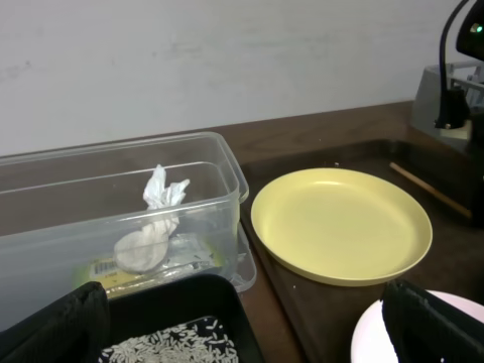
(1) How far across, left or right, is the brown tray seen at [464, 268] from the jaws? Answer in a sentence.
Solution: The left-right offset of the brown tray with respect to the end effector is 20.8cm to the right.
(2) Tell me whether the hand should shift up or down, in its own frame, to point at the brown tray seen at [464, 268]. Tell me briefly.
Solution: Move down.
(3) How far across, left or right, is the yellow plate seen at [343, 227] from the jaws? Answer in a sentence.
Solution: The left-right offset of the yellow plate with respect to the end effector is 10.9cm to the right.
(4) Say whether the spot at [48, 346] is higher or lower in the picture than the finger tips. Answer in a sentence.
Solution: The spot at [48, 346] is lower in the picture.
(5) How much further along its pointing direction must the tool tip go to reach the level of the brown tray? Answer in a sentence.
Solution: Depth-wise, along the approach, the brown tray lies in front of the fingers by 16.9cm.
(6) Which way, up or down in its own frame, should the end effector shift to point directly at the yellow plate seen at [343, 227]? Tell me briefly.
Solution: Move the gripper down.
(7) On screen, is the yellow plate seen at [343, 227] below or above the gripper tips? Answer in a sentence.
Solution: The yellow plate seen at [343, 227] appears above the gripper tips in the picture.
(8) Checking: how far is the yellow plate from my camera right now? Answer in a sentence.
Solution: The camera's distance to the yellow plate comes out to 35.8cm.
